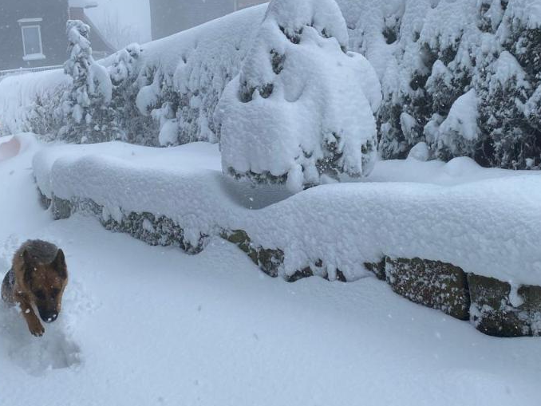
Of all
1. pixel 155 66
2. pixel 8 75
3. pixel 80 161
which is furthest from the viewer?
pixel 8 75

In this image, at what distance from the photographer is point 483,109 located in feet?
16.6

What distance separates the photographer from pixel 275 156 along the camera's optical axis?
4652mm

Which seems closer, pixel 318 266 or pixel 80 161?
pixel 318 266

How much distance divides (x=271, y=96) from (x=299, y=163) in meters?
0.62

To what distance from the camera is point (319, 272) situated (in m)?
4.29

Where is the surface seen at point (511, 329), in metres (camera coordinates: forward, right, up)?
(3.36, 1.27, -0.66)

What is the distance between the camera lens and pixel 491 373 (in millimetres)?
3143

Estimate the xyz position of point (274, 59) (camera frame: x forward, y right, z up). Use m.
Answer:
(5.06, 0.04, 1.18)

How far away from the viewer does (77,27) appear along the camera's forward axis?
12194 mm

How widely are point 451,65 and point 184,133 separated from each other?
182 inches

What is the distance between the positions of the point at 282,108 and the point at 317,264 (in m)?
1.22

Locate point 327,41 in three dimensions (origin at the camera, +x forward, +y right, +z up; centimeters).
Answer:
(506, 47, 133)

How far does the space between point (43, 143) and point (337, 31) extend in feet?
35.3

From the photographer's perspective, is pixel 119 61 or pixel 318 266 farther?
pixel 119 61

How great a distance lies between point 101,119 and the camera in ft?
37.7

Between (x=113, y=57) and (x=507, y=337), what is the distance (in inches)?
380

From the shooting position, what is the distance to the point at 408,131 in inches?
228

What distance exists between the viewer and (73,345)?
427 centimetres

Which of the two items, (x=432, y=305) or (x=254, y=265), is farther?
(x=254, y=265)

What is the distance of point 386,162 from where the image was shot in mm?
5813

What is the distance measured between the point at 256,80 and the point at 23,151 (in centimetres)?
992

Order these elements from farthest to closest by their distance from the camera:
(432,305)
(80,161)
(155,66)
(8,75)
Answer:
(8,75)
(155,66)
(80,161)
(432,305)
